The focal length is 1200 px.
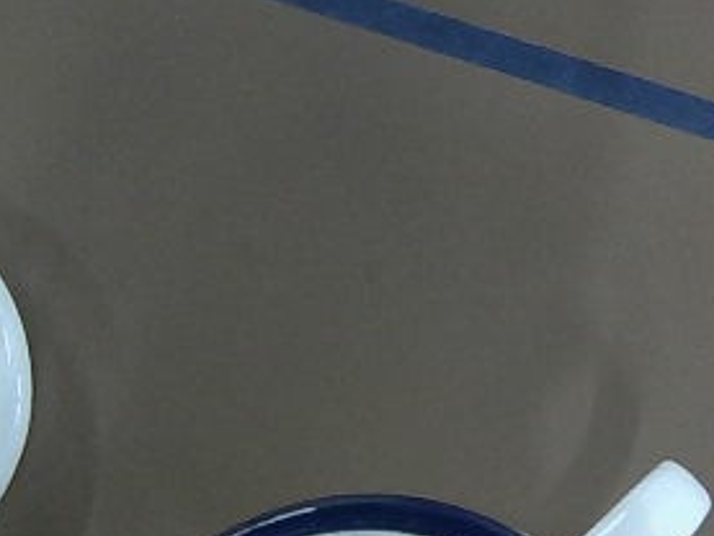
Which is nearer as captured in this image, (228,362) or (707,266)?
(707,266)

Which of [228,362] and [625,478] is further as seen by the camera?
[228,362]

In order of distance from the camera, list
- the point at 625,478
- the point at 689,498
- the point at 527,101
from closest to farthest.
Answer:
the point at 689,498, the point at 625,478, the point at 527,101

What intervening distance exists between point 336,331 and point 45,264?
81 millimetres

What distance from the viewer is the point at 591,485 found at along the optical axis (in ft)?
0.978

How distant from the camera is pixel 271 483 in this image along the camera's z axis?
31.5cm

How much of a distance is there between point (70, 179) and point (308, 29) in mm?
75

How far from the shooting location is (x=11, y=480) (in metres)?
0.329

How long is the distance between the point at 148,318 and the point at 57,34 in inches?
3.20

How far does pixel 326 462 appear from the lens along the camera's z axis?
313 mm

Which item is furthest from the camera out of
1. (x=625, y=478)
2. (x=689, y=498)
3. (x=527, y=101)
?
(x=527, y=101)

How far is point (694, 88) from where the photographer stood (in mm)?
310

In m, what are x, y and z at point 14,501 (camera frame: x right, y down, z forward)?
(-0.090, 0.062, 0.328)

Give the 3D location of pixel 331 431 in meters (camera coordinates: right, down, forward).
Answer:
(-0.007, 0.043, 0.314)

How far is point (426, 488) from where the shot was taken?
30.7 cm

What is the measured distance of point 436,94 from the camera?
324 mm

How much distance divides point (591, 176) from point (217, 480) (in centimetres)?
12.6

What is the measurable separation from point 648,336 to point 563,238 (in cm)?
3.4

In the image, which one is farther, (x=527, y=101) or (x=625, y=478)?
(x=527, y=101)

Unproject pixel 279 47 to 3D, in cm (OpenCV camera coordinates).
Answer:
(-2.0, -5.8, 33.4)

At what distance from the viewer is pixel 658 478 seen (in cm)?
23.8

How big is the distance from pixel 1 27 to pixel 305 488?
150 mm

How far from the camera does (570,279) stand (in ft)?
1.011
